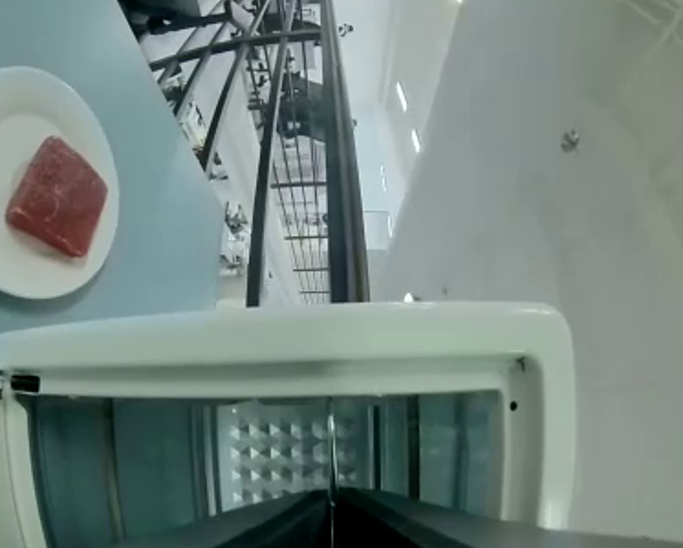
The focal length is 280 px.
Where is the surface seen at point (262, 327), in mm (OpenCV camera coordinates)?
(-22, 14, 75)

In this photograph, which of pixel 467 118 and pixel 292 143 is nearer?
pixel 467 118

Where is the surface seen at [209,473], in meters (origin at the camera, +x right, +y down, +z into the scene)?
(-0.160, 0.230, 0.250)

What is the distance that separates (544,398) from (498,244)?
4.068m

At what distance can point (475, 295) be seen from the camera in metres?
4.030

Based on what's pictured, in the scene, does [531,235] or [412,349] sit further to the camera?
[531,235]

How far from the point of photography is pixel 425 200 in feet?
13.341

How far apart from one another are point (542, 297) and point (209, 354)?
3697mm

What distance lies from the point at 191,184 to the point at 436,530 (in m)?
0.433

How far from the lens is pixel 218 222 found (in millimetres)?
460

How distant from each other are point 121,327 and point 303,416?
25.9 centimetres

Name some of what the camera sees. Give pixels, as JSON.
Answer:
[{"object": "wire rack", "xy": [336, 437]}]

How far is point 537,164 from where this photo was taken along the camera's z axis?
2762mm

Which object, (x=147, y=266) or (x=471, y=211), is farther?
(x=471, y=211)

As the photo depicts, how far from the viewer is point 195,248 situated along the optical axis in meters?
0.363

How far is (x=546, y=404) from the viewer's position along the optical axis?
0.233ft

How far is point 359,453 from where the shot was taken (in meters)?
0.268

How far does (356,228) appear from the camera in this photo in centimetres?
61.5
